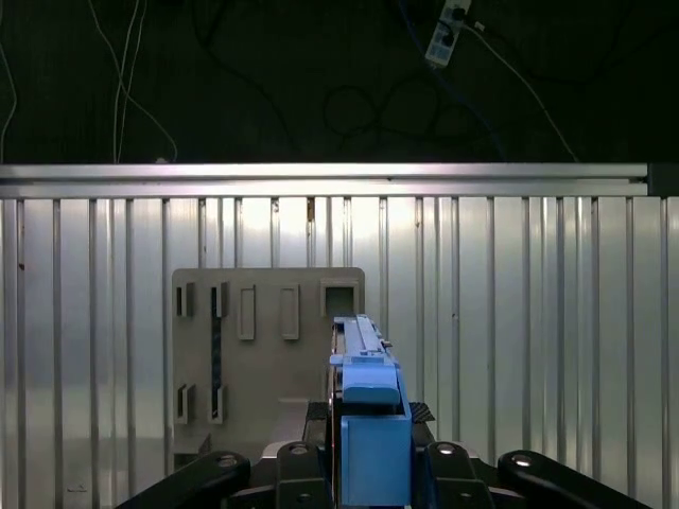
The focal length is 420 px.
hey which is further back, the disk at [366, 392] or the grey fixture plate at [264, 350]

That's the grey fixture plate.

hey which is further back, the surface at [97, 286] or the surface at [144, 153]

That's the surface at [144, 153].

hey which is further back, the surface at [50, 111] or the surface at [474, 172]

That's the surface at [50, 111].

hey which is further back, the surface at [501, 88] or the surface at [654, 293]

That's the surface at [501, 88].

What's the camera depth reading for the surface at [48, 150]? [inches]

50.0 inches from the camera.

